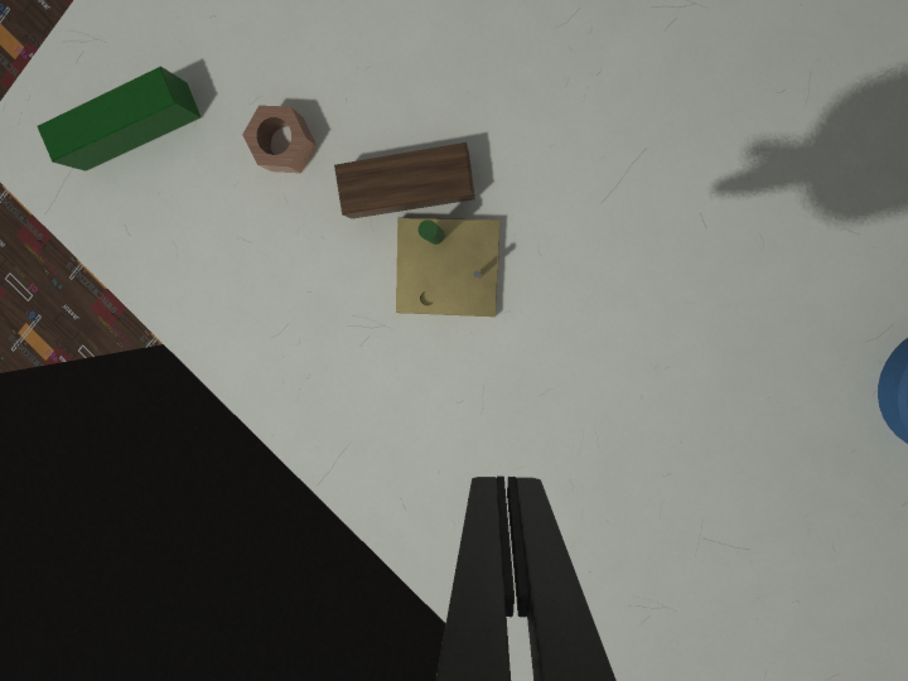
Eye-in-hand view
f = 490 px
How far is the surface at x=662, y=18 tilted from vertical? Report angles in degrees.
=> about 90°
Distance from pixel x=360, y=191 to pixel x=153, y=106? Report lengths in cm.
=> about 14.9cm
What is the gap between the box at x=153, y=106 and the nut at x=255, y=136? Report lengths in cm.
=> about 4.5cm
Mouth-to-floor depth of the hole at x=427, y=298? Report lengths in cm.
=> about 0.4cm
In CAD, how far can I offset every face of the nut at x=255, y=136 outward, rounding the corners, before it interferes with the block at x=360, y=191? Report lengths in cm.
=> about 2.7cm
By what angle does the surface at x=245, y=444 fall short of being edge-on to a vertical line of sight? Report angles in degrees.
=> about 0°
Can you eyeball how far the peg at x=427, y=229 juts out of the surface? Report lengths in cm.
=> about 3.6cm
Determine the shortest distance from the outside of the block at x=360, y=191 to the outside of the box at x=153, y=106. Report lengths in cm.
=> about 11.2cm
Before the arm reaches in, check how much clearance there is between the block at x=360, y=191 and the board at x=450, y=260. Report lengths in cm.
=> about 0.5cm
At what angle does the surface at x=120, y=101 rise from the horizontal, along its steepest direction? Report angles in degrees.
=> about 0°
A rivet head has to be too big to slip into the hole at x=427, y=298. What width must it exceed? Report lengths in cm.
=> about 1.0cm
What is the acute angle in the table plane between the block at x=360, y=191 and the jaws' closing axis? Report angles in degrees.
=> about 8°
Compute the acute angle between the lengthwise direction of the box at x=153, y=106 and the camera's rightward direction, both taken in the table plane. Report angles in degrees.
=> about 21°
